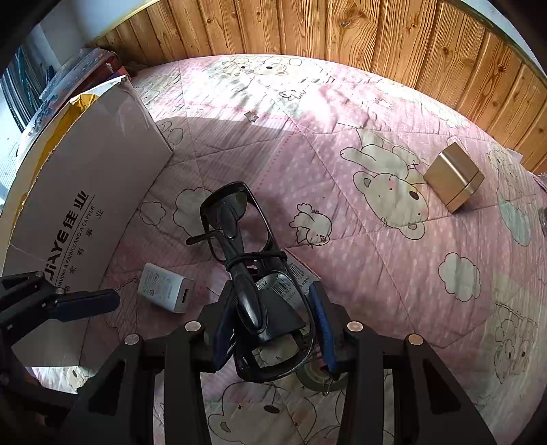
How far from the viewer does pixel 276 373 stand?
8.6cm

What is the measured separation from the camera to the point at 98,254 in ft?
0.51

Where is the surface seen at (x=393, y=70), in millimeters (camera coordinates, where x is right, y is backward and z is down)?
(218, -248, -293)

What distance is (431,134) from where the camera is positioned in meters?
0.20

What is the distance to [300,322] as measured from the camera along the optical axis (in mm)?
99

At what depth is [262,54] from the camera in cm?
31.8

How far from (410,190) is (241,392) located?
236mm

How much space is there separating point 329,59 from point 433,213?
0.34 meters

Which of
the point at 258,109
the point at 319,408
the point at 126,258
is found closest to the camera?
the point at 319,408

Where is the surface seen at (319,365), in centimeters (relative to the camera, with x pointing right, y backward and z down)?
(3.3, -12.4, 9.4)

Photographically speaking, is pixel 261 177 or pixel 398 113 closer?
pixel 261 177

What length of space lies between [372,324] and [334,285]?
4.4cm

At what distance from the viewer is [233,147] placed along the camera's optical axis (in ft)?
0.70

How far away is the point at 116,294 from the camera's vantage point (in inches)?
4.61

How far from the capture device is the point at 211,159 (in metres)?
0.21

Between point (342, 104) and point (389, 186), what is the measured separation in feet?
0.45

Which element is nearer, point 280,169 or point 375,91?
point 280,169
